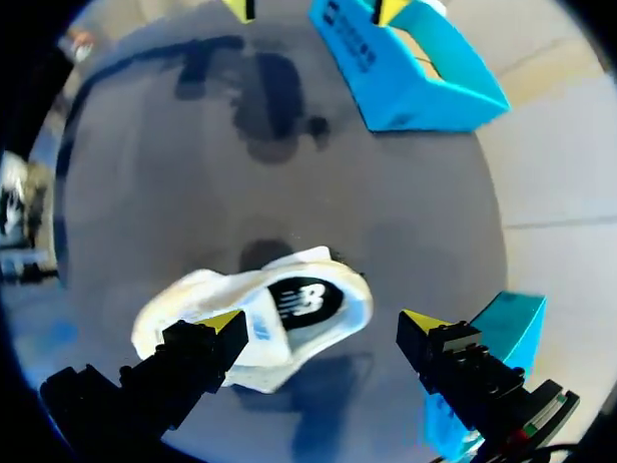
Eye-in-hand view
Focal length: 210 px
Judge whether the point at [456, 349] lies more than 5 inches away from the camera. no
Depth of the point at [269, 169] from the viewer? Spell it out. ten inches
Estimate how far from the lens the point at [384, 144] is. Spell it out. twelve inches
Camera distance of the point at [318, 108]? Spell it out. eleven inches
